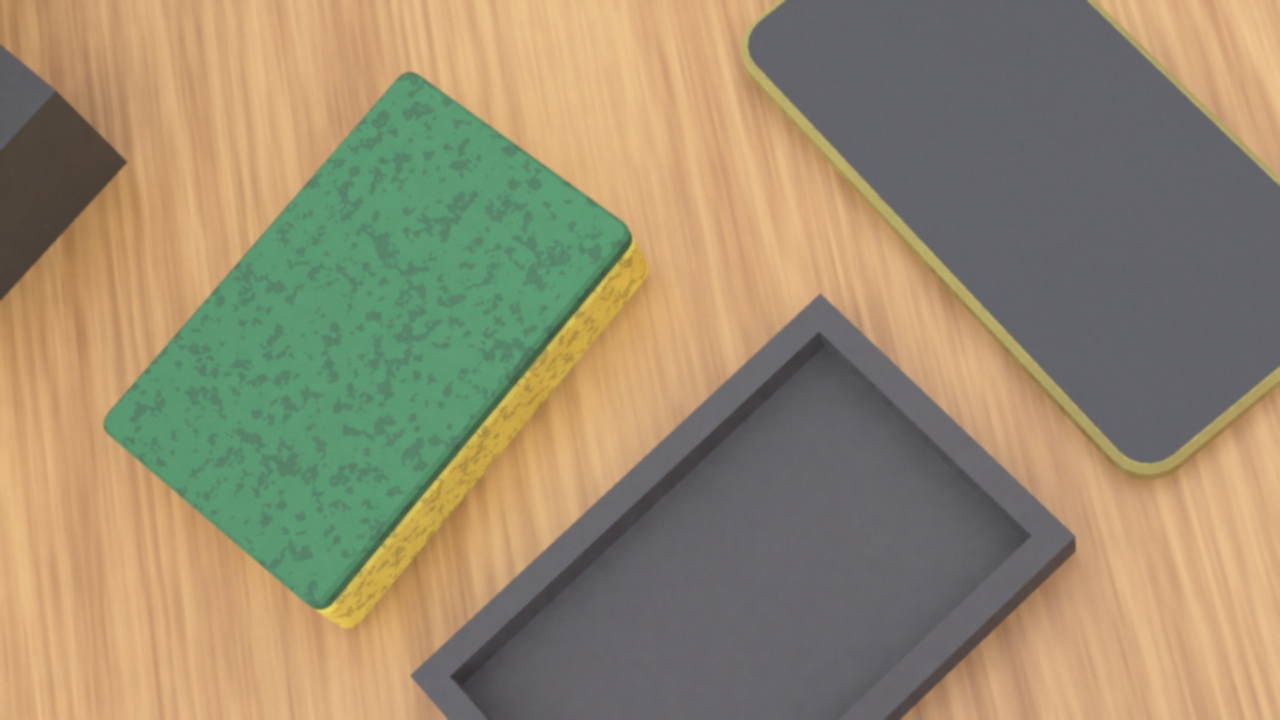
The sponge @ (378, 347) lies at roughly 51.6 cm from the camera.
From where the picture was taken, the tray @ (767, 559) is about 50.6 cm away.
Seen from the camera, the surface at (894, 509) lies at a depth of 50.5 cm.
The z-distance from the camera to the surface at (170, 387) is 52.3 cm.
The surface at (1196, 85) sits 52.7 cm from the camera.
